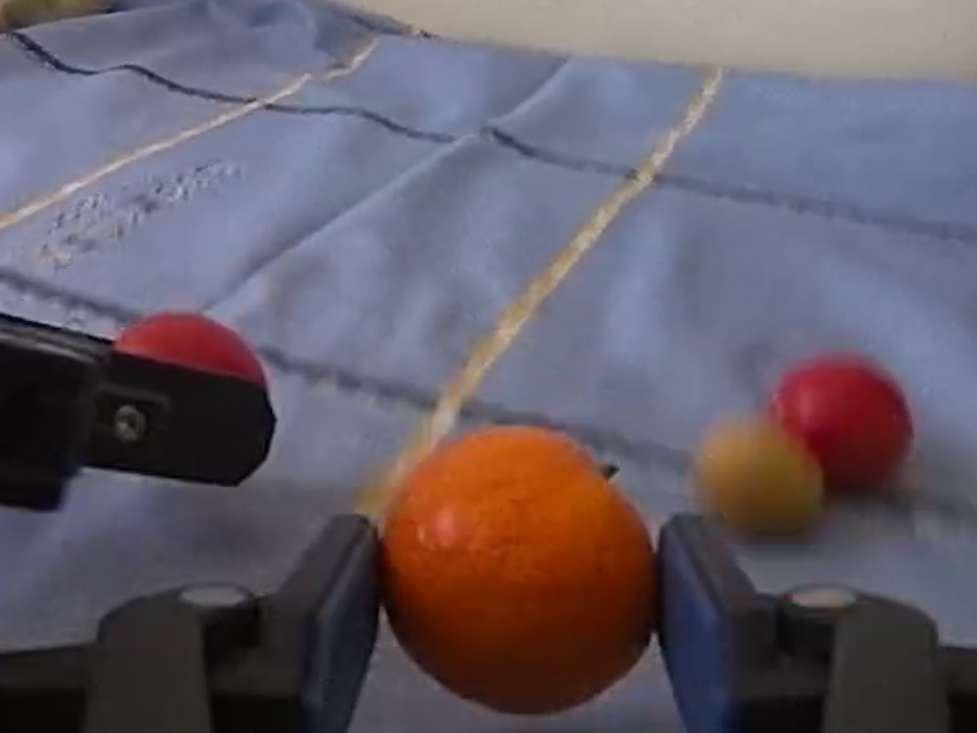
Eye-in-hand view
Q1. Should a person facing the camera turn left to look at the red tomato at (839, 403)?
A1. Yes.

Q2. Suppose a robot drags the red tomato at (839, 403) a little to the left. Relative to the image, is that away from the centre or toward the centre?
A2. Toward the centre.

